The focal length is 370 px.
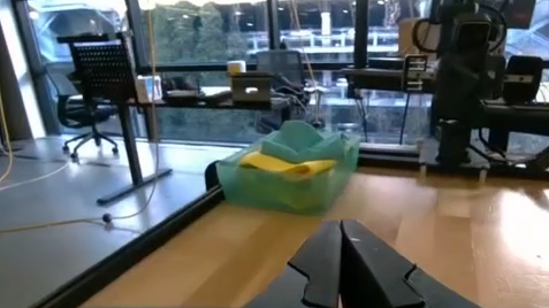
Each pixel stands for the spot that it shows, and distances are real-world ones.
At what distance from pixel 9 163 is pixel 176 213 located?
13.942 feet

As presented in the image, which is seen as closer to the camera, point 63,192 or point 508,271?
point 508,271

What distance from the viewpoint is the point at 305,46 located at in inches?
128.01

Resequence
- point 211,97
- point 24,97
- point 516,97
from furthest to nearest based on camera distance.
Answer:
1. point 24,97
2. point 211,97
3. point 516,97

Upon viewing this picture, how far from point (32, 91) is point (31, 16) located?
0.829 meters

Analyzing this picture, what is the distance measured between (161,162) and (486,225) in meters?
3.492

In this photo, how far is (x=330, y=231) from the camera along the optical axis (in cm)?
9.2

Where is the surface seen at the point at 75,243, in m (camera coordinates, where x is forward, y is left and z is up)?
(2.272, 1.170, -0.530)

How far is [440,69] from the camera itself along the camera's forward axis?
0.515 m

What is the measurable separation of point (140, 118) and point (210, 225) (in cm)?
377.8

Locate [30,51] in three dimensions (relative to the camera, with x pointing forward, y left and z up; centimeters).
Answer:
(451.5, 275.3, 116.1)

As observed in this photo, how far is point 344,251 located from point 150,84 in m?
2.289

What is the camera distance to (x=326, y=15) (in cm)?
312.7

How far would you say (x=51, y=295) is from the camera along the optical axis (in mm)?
377

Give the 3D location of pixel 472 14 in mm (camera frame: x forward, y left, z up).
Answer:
(526, -288, 204)

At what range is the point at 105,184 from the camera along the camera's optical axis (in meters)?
3.218

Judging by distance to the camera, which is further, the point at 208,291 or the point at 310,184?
the point at 310,184

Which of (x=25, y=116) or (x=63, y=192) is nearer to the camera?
(x=63, y=192)

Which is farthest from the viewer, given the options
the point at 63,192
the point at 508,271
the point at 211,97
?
the point at 63,192

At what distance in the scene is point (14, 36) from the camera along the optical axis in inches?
173.00

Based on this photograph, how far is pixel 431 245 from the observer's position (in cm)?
44.6

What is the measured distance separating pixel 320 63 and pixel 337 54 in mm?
168

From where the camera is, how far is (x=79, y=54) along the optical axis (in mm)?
2350
